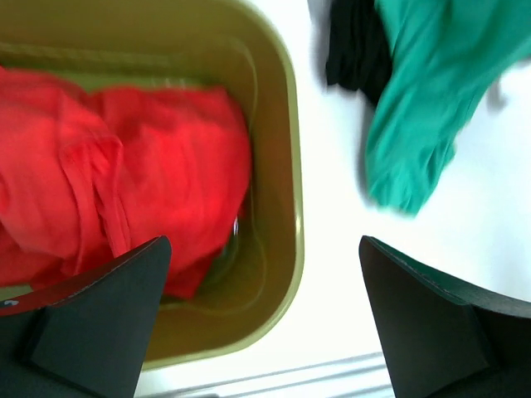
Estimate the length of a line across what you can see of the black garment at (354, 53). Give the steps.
Physical size: about 8.3 cm
Endpoints: (328, 53), (389, 53)
Apparent size = 389 - 328 = 61 px
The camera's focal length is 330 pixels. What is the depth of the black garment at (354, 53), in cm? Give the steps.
Distance = focal length * physical size / apparent size = 330 * 8.3 / 61 = 44.9 cm
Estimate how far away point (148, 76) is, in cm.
34.9
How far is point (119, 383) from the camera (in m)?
0.100
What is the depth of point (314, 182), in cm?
44.0
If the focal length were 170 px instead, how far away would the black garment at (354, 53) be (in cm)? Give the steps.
Distance = focal length * physical size / apparent size = 170 * 8.3 / 61 = 23.1 cm
